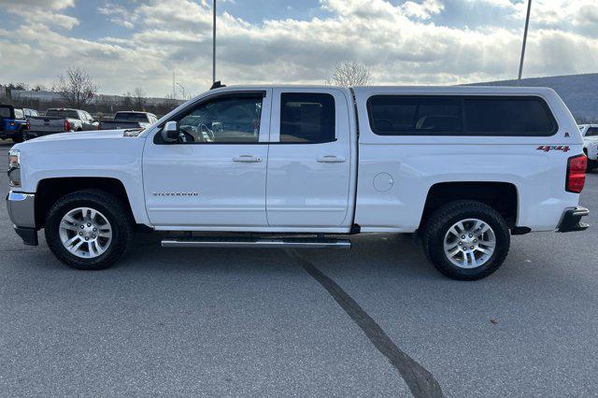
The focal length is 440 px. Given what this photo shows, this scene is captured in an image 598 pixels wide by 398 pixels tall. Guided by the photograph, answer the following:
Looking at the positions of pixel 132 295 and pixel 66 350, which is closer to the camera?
pixel 66 350

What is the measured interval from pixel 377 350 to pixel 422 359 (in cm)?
32

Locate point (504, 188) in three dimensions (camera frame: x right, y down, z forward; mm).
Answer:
(2223, -116, 4816)

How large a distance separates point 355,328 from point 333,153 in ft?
5.98

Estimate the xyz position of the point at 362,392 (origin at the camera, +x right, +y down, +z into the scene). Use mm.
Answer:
(393, 1207, 2766)

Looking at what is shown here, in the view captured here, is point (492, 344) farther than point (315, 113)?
No

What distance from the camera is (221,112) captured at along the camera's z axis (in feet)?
15.6

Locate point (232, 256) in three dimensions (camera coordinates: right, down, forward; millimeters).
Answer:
(-820, 706, 5457)

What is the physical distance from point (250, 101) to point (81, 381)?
3.06 m

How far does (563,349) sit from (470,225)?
1690 millimetres

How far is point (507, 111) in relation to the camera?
185 inches

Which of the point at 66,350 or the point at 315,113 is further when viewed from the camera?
the point at 315,113

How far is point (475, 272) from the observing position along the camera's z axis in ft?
15.5

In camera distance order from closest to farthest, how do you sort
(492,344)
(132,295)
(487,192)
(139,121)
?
(492,344) < (132,295) < (487,192) < (139,121)

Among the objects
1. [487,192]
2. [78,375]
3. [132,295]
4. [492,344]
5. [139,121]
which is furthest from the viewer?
[139,121]

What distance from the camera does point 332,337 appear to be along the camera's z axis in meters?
3.44

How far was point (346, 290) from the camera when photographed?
14.5 ft

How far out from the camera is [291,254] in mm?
5566

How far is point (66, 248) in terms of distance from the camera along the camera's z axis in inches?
188

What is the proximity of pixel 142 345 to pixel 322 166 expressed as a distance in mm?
2390

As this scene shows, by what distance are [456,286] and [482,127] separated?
1690 millimetres

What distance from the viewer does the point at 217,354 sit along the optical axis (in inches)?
125

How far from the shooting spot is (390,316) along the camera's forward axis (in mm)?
3855
